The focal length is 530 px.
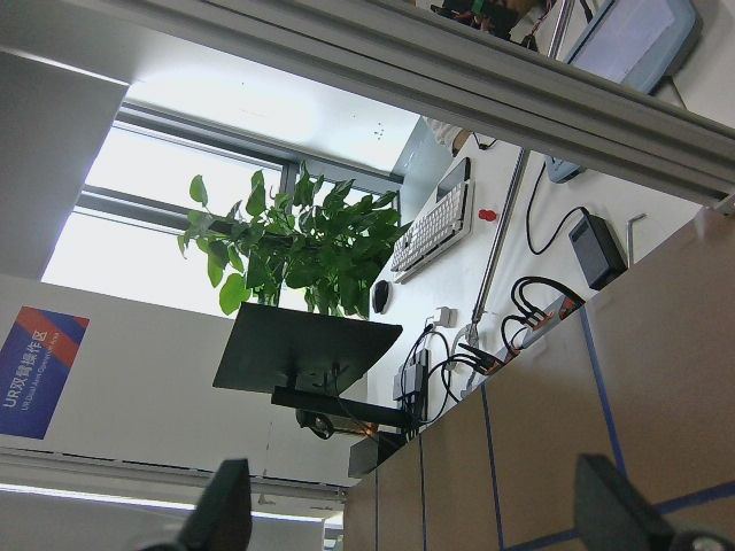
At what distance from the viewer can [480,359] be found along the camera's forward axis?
905 millimetres

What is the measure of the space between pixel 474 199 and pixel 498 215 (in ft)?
0.431

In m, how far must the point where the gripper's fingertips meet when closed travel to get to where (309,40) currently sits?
0.287

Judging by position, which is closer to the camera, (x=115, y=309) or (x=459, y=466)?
(x=459, y=466)

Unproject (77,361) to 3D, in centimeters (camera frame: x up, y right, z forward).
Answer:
(-38.8, -132.6, 241.8)

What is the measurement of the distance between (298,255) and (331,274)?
22.1 cm

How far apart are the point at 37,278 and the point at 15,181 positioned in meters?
0.660

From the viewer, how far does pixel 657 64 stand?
0.671 meters

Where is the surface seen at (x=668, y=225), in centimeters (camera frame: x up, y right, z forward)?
(6.0, 35.9, 64.1)

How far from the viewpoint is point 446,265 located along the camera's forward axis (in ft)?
4.122

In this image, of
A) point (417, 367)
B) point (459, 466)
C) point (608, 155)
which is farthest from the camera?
point (417, 367)

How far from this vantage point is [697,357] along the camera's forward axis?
47.8cm

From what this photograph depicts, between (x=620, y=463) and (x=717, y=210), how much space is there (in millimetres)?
262

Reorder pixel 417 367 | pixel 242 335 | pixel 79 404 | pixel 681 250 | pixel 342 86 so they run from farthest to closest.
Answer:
1. pixel 79 404
2. pixel 417 367
3. pixel 242 335
4. pixel 681 250
5. pixel 342 86

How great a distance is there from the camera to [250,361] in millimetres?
1168

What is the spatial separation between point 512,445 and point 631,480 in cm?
21.1

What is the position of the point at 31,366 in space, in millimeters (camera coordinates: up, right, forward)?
(-400, -1481, 2329)

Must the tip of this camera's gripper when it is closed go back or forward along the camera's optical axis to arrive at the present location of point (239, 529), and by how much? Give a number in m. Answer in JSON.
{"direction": "back", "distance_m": 0.026}

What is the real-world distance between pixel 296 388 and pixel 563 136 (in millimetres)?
948

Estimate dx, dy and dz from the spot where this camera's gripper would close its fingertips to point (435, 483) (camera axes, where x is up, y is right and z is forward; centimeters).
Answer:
(-29.7, 10.0, 75.0)

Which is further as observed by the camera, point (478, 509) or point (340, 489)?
point (340, 489)

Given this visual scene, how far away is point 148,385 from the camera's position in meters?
2.470

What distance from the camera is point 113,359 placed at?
8.132 ft

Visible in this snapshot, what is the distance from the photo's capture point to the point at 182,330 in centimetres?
268.5

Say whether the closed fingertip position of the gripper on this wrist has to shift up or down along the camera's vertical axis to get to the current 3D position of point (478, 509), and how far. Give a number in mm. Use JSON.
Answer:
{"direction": "down", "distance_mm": 279}

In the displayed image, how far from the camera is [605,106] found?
383mm

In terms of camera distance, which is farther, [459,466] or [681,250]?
[459,466]
